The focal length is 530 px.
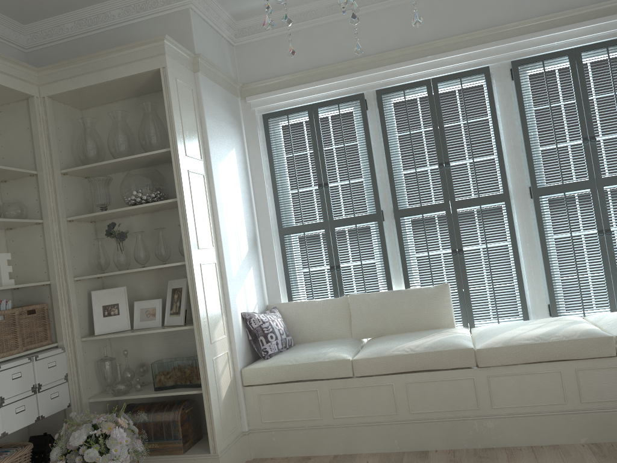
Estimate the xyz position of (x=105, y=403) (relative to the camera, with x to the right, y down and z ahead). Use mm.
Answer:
(-1426, 1207, 3748)

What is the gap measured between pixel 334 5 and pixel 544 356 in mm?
3049

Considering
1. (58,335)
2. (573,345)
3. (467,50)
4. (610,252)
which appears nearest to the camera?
(573,345)

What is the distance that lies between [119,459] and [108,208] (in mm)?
1778

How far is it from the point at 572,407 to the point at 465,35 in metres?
2.69

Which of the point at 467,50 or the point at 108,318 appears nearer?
the point at 108,318

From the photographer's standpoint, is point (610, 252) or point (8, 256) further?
point (610, 252)

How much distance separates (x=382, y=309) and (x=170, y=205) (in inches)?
68.5

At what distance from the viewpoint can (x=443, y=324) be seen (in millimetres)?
3939

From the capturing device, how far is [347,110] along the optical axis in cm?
435

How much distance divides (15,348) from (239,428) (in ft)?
4.90

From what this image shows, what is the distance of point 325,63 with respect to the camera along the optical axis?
435cm

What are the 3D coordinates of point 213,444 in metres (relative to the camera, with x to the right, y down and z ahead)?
(-0.58, 1.31, 3.29)

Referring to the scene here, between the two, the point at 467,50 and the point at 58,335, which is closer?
the point at 58,335

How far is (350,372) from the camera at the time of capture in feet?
11.5

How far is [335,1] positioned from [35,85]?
2337 mm

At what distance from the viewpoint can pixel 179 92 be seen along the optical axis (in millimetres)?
3491

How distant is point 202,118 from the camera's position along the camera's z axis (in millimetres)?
3747

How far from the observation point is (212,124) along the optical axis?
3.86 m

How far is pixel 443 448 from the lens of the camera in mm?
3346

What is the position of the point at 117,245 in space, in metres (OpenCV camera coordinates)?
(-1.32, 0.10, 3.70)

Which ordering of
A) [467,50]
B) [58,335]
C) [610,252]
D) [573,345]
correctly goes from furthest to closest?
[467,50], [610,252], [58,335], [573,345]

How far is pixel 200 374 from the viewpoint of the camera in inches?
130
